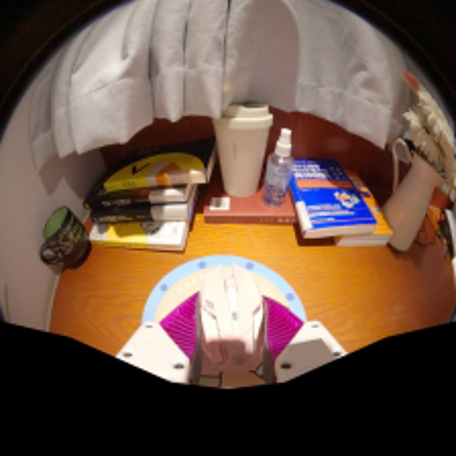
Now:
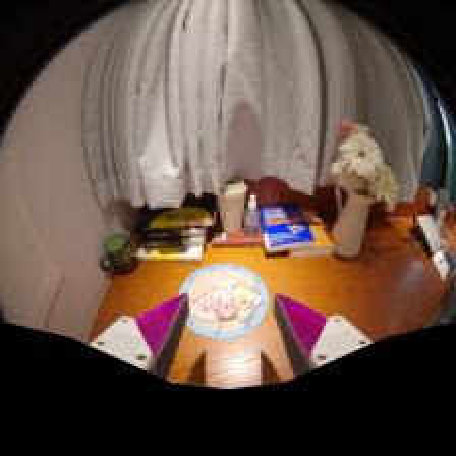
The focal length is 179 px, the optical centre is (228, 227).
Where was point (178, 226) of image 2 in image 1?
[144, 186]
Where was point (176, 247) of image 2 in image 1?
[141, 222]
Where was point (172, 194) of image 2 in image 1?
[110, 114]
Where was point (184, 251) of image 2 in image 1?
[154, 230]
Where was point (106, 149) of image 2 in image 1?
[52, 88]
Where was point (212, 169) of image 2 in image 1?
[207, 64]
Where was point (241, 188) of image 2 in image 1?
[263, 114]
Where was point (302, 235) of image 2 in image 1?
[358, 211]
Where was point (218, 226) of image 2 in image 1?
[217, 186]
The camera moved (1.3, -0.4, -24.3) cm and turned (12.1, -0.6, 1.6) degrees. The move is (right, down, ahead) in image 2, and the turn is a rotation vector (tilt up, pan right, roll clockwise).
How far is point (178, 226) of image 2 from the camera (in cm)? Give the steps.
Match in image 1: (144, 186)
Lens distortion: too large to triangulate
Depth ≈ 52.0 cm
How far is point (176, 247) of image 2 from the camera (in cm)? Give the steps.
Match in image 1: (141, 222)
Lens distortion: too large to triangulate
Depth ≈ 52.1 cm
